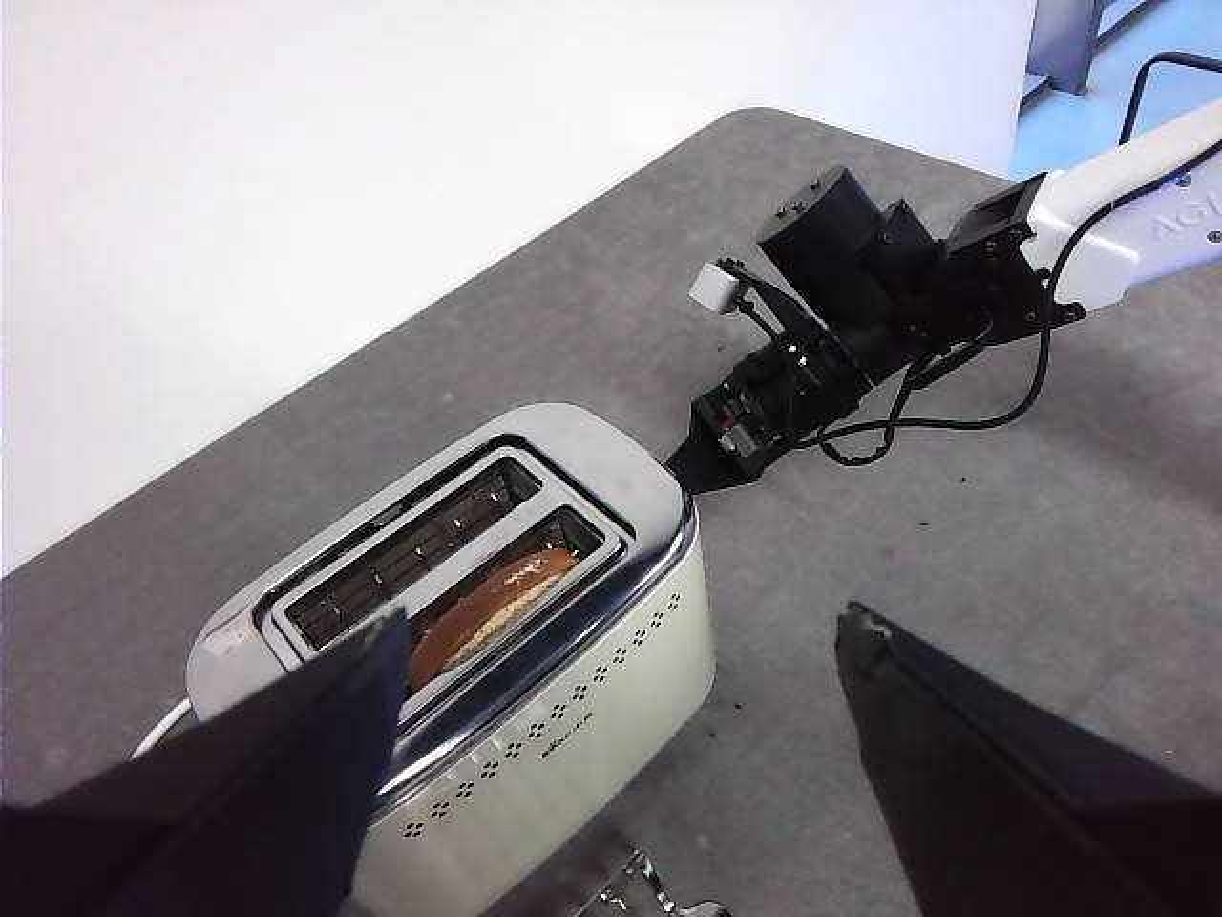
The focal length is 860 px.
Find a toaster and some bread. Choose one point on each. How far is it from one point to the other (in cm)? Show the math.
Toaster: pixel (527, 734), depth ≈ 40.5 cm
Bread: pixel (482, 616), depth ≈ 41.6 cm
Offset across the image ≈ 5.8 cm
Depth offset = 41.6 − 40.5 = 1.1 cm
Straight-line distance = √(offset across the image² + depth offset²) = √(5.8² + 1.1²) = 5.9 cm
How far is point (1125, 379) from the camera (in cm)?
70.1
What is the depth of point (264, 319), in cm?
77.3
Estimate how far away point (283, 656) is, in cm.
41.7
